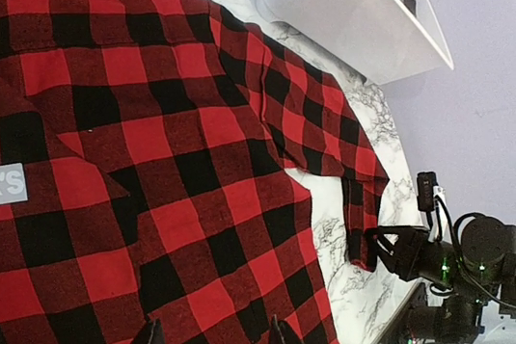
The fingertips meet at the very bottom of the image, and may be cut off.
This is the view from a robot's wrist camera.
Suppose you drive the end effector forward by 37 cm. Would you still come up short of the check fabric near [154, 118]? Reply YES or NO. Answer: NO
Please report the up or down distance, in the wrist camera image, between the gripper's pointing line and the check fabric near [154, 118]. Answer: 0.8 cm up
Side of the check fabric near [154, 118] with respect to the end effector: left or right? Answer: left
